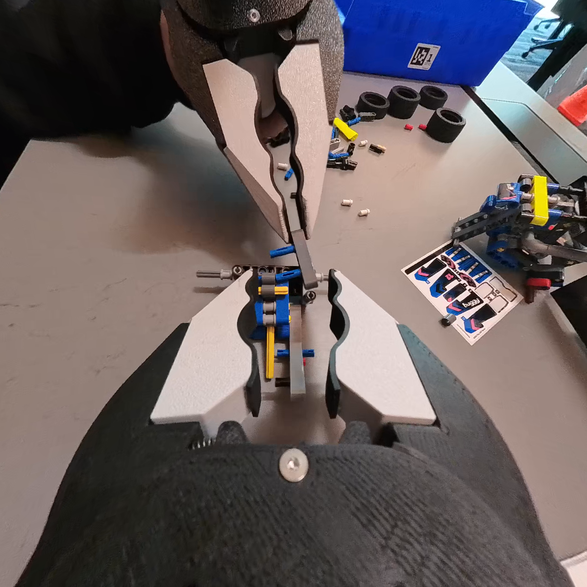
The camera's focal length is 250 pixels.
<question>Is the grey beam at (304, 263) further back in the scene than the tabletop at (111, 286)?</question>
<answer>no</answer>
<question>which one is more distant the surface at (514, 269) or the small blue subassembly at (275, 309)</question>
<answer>the surface at (514, 269)</answer>
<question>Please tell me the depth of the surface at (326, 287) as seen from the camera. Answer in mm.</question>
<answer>197 millimetres</answer>
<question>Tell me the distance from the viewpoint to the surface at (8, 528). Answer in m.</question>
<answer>0.110 metres</answer>
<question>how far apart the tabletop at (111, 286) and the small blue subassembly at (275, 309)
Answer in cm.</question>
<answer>11.9 centimetres</answer>
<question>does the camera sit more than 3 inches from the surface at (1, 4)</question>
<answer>yes</answer>
